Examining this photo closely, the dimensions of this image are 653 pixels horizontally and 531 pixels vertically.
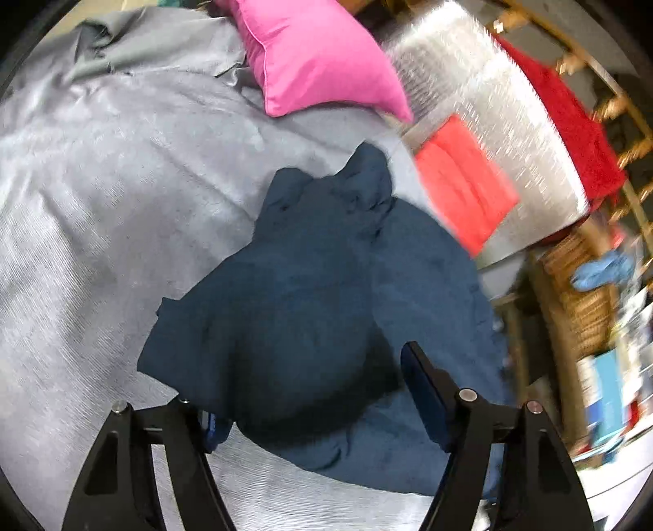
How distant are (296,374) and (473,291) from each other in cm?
24.4

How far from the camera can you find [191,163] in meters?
0.17

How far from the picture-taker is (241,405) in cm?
8.1

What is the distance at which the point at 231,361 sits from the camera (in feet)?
0.27

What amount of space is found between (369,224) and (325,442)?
0.16 m

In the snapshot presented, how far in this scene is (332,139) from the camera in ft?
1.21

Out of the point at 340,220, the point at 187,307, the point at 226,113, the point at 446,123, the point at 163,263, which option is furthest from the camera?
the point at 446,123

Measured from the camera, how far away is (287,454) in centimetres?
9.0

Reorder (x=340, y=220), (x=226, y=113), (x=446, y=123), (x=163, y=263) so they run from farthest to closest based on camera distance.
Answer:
(x=446, y=123), (x=226, y=113), (x=340, y=220), (x=163, y=263)

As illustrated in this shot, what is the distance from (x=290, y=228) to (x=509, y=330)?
1164mm

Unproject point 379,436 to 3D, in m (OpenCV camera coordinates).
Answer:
(0.027, 0.081, 0.110)

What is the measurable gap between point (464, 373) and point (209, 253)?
0.23 m

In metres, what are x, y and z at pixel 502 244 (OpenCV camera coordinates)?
(0.726, -0.152, 0.848)

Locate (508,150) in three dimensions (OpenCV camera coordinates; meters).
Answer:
(0.657, -0.473, 0.639)

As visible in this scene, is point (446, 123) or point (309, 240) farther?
point (446, 123)

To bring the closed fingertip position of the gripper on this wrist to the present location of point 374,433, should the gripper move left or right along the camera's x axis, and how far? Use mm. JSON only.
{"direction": "right", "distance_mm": 25}

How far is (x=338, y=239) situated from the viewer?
0.15m

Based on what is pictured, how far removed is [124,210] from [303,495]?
214 millimetres

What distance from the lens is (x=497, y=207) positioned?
0.71 metres

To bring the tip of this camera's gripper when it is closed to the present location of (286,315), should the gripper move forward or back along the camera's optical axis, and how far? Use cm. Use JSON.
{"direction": "back", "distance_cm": 2.9}

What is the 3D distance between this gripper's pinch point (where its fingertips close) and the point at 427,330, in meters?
0.08

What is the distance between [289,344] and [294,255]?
45mm

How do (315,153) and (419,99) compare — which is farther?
(419,99)

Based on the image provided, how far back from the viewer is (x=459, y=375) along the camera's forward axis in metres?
0.18

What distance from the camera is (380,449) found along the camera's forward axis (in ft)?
0.36

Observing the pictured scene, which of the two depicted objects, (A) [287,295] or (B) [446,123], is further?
(B) [446,123]

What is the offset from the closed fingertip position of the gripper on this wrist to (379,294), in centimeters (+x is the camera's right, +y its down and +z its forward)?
(3.4, -2.6, 2.7)
